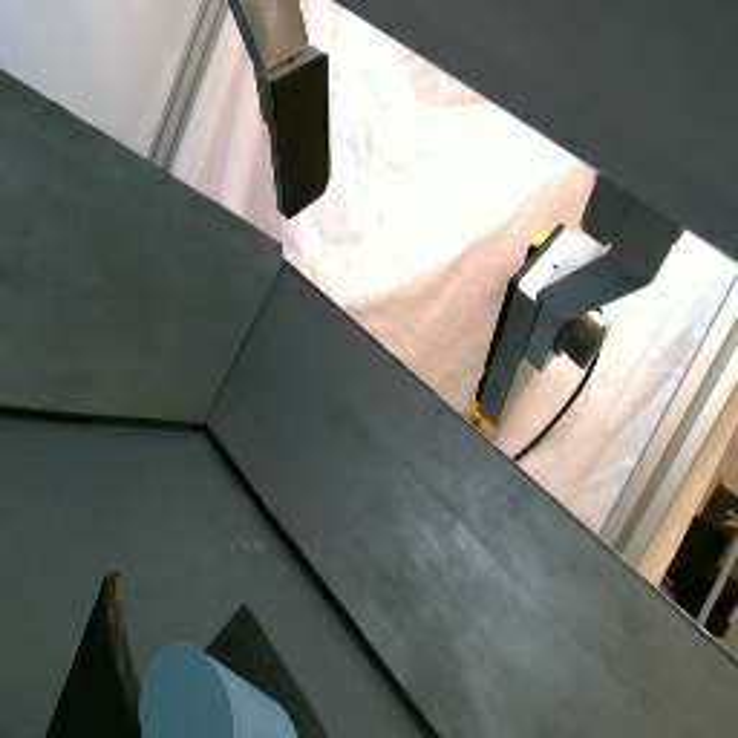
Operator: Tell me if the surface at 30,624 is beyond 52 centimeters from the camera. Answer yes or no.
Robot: no
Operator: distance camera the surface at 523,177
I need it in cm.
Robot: 56 centimeters
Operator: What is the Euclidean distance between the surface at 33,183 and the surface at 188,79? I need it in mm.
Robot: 628 millimeters
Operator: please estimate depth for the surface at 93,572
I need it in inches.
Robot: 11 inches
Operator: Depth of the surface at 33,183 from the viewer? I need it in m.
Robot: 0.36 meters
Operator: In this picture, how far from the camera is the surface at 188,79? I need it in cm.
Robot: 90 centimeters
